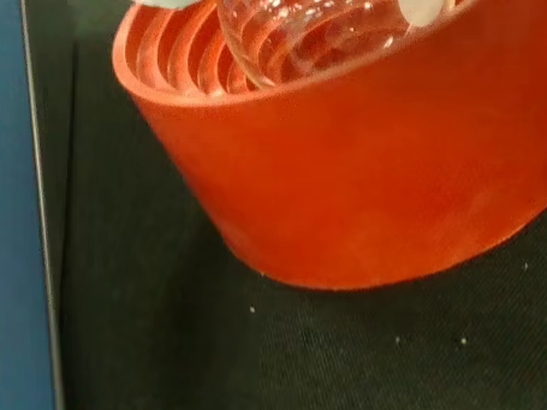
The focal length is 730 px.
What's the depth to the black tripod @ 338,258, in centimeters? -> no black tripod visible
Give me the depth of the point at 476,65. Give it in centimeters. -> 12.1
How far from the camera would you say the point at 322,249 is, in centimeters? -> 14.3
